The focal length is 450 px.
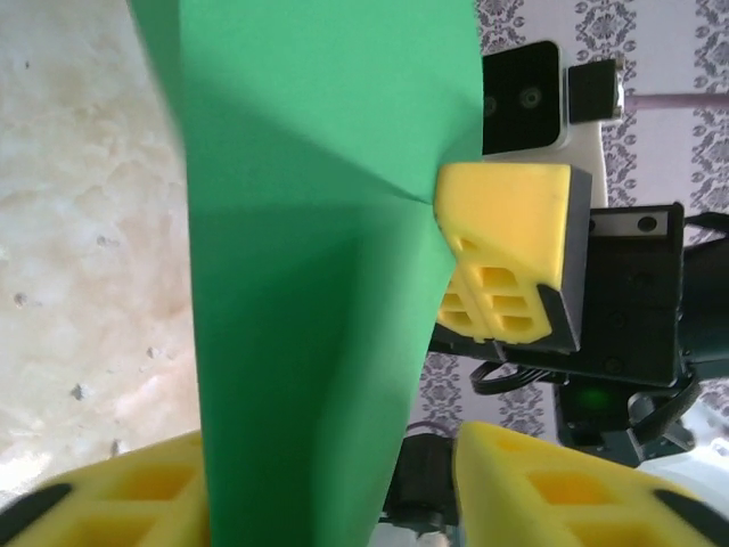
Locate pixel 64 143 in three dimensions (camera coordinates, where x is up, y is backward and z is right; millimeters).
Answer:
(67, -221, -146)

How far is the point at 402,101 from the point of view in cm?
8.8

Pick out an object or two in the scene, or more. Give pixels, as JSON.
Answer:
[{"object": "paper", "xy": [320, 286]}]

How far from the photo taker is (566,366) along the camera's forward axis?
0.460 ft

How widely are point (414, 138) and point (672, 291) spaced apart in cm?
9.2

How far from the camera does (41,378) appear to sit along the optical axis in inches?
8.07

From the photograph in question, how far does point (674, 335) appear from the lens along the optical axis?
12.5 centimetres

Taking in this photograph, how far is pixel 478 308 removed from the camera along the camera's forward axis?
0.13m

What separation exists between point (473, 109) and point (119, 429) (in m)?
0.24

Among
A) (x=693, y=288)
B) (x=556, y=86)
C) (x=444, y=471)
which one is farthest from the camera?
(x=444, y=471)

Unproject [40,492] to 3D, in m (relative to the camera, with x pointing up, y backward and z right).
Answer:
(-0.030, -0.063, -0.045)

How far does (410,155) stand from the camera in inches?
3.59

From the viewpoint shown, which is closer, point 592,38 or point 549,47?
point 549,47

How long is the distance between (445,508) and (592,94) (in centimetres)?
37.0

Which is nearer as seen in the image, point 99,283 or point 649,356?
point 649,356

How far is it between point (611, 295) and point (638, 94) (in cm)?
61.2

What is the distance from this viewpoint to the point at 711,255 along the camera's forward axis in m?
0.18

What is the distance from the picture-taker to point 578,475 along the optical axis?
7.1 cm
